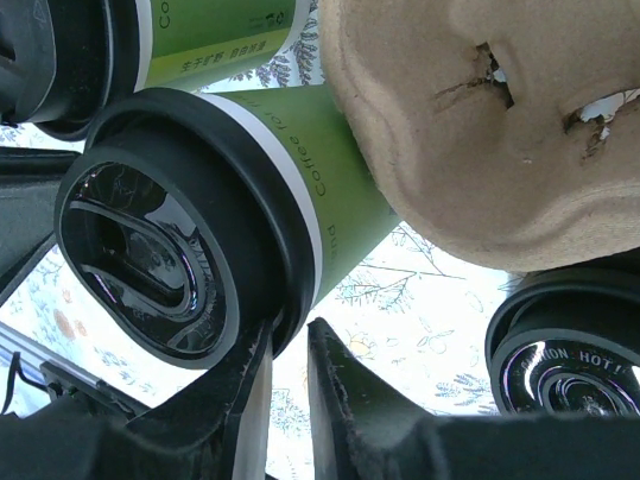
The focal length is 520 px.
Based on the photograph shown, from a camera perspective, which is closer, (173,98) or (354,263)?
(173,98)

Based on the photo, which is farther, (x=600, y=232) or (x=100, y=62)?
(x=100, y=62)

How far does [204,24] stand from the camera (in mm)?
176

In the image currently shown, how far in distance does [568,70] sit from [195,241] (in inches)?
4.66

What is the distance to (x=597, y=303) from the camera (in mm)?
163

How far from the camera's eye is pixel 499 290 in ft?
0.731

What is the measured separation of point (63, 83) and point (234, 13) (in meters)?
0.070

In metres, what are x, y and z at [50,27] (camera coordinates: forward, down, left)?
(0.136, -0.057, 0.072)

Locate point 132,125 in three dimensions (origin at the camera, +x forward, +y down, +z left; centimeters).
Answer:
(13.6, -3.1, 5.0)

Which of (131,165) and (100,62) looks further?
(100,62)

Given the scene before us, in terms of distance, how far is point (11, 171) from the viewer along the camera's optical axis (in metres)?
0.167

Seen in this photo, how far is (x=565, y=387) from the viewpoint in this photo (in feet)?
0.570

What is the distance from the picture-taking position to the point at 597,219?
0.127 metres

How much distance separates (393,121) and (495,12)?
4.8 cm

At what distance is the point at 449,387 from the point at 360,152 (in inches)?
5.97

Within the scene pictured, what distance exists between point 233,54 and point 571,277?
0.473 feet

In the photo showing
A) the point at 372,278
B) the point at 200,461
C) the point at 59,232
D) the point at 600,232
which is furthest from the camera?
the point at 372,278

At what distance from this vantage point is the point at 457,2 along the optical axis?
160 mm

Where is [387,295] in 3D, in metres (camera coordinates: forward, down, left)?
(0.260, 0.028, -0.034)

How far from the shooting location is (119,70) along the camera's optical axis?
0.496 feet

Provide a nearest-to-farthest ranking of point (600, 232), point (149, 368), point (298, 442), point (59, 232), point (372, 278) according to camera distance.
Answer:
1. point (600, 232)
2. point (59, 232)
3. point (372, 278)
4. point (298, 442)
5. point (149, 368)

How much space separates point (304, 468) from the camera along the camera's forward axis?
1.203ft

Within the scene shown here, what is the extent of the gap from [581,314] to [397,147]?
78 millimetres
